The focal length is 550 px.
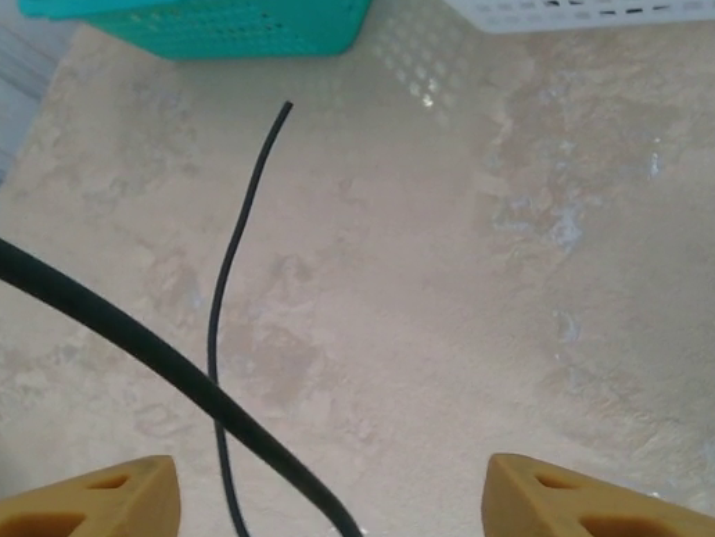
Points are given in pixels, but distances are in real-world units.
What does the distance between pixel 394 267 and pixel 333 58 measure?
156 millimetres

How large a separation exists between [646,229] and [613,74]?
0.079 m

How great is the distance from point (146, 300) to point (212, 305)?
6.4cm

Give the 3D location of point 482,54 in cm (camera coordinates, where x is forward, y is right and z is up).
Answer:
(29.9, 6.7, 11.4)

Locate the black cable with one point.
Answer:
(216, 301)

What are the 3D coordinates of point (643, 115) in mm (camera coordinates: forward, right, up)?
(247, 125, 67)

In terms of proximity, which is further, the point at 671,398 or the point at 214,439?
the point at 214,439

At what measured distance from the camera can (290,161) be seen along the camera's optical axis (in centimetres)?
34.4

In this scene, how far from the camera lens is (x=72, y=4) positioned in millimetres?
329

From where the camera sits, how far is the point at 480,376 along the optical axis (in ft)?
0.801

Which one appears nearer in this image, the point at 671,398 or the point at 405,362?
the point at 671,398

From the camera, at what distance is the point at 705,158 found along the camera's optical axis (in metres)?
0.229

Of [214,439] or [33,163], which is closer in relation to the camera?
[214,439]

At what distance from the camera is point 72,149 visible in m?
0.484

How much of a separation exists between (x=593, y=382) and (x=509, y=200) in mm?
91

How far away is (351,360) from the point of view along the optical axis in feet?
0.911

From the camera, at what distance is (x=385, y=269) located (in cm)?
28.5

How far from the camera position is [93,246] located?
1.380 ft
